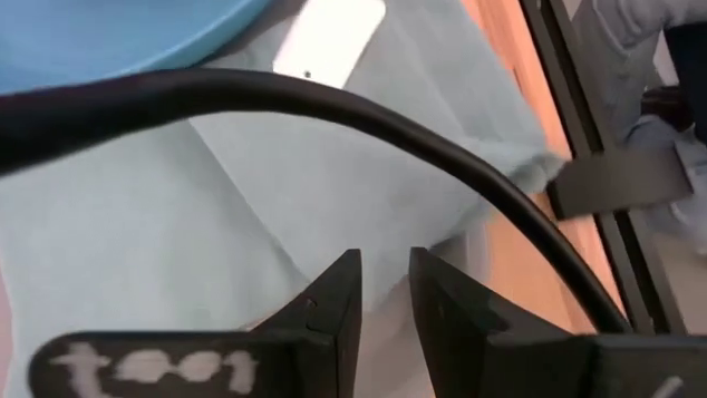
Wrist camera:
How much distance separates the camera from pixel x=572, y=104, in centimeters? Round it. approx. 17 cm
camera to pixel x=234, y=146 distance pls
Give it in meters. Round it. approx. 0.15 m
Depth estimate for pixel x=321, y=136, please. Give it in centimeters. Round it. approx. 15 cm
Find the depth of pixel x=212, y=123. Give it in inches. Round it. approx. 6 in
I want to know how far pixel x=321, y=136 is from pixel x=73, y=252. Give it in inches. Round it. approx. 5 in
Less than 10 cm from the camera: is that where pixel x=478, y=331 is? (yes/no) yes
